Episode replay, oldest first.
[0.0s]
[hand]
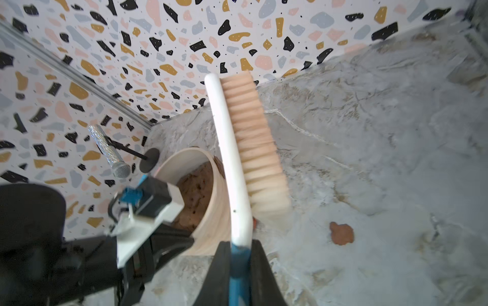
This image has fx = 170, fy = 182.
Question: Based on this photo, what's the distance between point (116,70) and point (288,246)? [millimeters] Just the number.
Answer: 818

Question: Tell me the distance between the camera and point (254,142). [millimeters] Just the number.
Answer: 106

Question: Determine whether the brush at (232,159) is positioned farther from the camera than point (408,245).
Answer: nope

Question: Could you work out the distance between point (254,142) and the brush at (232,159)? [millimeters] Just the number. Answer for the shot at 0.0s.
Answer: 21

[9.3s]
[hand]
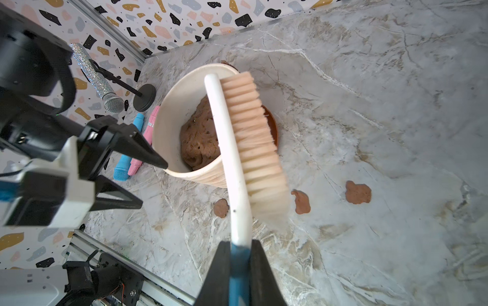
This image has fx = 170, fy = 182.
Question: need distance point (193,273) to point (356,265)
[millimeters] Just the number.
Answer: 333

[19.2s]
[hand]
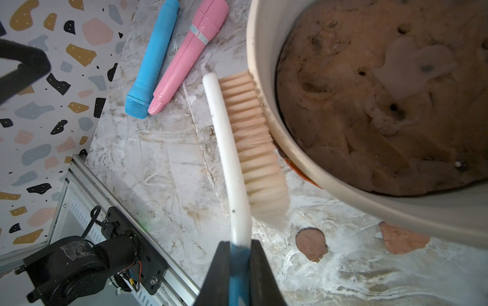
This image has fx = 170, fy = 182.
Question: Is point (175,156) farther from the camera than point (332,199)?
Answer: yep

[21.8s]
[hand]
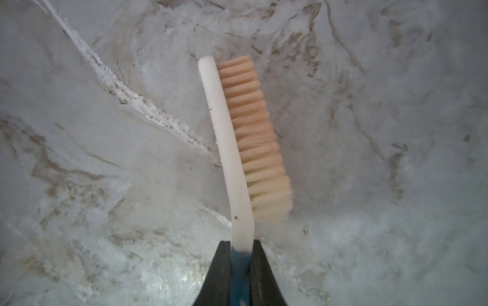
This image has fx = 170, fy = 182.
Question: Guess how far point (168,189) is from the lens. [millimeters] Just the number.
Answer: 123

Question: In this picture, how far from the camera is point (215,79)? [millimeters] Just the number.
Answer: 101

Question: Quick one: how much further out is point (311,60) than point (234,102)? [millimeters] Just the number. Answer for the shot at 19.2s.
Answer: 38

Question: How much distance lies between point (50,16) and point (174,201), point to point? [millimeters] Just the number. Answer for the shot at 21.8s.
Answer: 155

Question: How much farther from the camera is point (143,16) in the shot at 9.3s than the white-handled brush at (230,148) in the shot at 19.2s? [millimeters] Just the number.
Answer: 538

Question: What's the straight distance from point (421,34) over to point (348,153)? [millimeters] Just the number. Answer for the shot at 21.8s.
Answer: 80

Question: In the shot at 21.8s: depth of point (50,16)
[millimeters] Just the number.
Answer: 125

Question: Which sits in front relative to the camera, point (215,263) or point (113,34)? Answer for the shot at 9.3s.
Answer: point (215,263)

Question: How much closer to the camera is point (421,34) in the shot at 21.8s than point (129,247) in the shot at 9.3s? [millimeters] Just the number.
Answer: 396

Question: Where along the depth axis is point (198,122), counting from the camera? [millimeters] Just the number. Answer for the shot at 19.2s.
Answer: 327

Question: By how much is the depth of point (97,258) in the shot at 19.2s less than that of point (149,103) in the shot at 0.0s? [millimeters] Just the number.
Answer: 522

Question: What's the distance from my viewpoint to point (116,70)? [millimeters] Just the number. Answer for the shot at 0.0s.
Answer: 667

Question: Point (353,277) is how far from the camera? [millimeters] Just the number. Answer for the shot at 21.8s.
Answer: 115

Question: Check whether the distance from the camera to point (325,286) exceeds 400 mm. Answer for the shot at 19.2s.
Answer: nope

